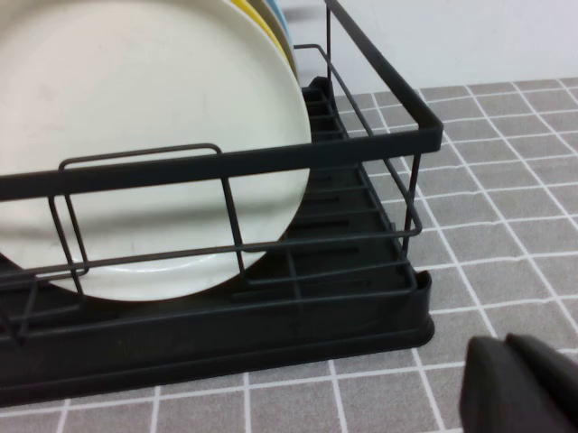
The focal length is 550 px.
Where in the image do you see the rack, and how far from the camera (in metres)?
[361,299], 0.316 metres

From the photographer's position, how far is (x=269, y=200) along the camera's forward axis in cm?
32.5

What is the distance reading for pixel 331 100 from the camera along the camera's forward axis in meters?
0.528

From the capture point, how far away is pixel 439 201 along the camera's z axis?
1.419 feet

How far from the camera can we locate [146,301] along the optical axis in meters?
0.327

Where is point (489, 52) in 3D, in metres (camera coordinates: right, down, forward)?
(0.207, -0.180, 0.567)

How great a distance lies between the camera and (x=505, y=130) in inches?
20.17

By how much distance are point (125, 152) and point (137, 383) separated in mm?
127

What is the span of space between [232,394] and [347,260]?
0.382 feet

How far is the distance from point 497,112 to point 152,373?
16.23 inches

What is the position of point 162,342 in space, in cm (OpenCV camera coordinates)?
(-7.0, 6.4, 30.8)

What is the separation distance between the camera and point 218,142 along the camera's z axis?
30.6cm

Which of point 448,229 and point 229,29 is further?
point 448,229

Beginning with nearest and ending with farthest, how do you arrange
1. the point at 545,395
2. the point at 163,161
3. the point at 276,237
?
the point at 545,395 → the point at 163,161 → the point at 276,237

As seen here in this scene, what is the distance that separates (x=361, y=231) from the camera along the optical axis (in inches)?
15.26

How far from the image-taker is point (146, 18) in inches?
10.86

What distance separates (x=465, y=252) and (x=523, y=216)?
0.065m

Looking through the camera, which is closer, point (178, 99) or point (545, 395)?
point (545, 395)
